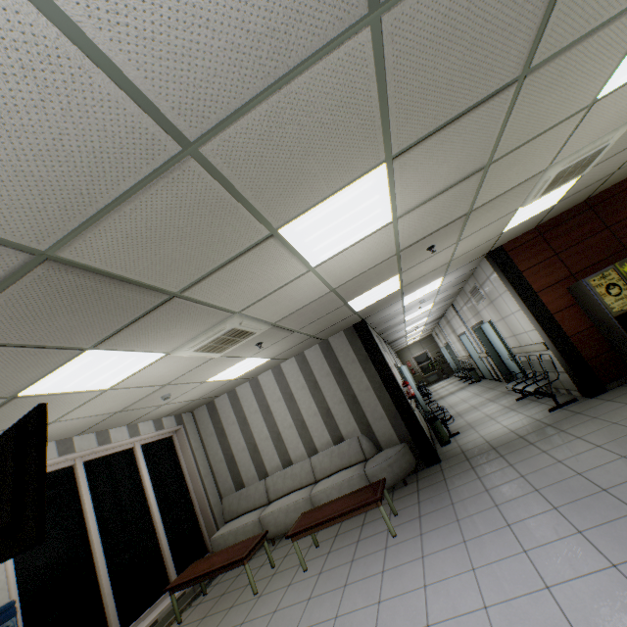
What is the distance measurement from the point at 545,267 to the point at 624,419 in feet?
10.1

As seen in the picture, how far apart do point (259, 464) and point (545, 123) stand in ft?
25.3

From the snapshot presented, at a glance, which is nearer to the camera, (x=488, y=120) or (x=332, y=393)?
(x=488, y=120)

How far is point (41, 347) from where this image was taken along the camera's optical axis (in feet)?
8.18

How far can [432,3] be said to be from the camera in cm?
141

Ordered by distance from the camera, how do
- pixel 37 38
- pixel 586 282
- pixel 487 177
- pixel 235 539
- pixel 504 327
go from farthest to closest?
pixel 504 327
pixel 235 539
pixel 586 282
pixel 487 177
pixel 37 38

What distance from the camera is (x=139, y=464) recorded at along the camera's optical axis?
6.25 metres

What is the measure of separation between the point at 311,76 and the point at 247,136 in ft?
1.33

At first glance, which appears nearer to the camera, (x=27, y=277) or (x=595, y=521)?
(x=27, y=277)

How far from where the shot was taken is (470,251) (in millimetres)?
5879

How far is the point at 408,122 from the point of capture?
6.65 ft

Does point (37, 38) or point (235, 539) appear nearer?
point (37, 38)

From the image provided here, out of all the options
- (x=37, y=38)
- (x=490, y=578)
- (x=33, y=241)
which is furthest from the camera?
(x=490, y=578)

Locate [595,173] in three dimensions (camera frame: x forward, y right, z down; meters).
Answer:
(4.93, 4.43, -2.20)

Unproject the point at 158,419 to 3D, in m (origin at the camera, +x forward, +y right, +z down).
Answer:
(7.04, -3.48, 2.39)

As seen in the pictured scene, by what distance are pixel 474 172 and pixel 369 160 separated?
1.54 m

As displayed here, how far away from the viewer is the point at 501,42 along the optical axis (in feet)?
5.82

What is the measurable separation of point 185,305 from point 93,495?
184 inches

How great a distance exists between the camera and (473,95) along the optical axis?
6.79 feet

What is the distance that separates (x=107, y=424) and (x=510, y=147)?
22.9 ft

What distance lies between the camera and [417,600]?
2941mm

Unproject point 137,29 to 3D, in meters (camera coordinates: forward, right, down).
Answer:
(1.05, -0.59, -0.95)

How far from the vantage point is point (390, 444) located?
6.61m
